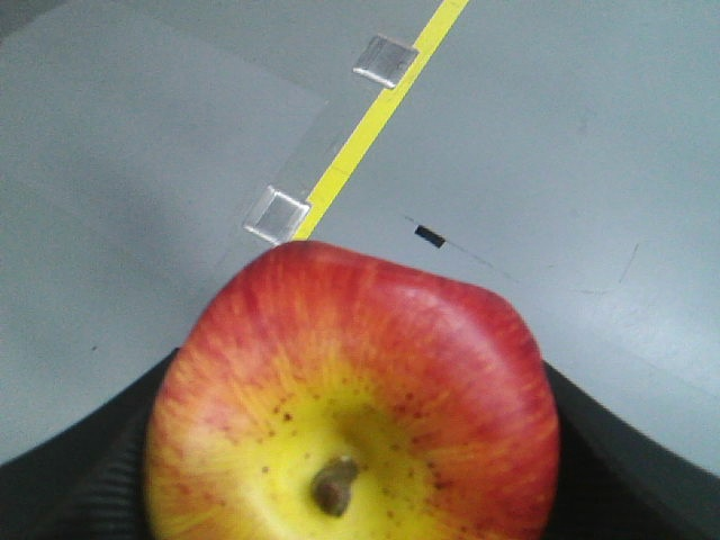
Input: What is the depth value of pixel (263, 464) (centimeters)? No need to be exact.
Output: Looking through the camera, pixel (263, 464) is about 8 centimeters away.
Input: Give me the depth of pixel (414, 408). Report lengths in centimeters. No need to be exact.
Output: Pixel (414, 408) is at a depth of 9 centimeters.
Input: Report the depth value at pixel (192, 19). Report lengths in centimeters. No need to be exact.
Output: The camera sees pixel (192, 19) at a depth of 151 centimeters.
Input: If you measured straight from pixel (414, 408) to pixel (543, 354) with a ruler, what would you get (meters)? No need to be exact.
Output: Going straight from pixel (414, 408) to pixel (543, 354) covers 0.86 meters.
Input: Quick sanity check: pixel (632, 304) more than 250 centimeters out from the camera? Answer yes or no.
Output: No.
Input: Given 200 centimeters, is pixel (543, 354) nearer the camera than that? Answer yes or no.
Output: Yes.
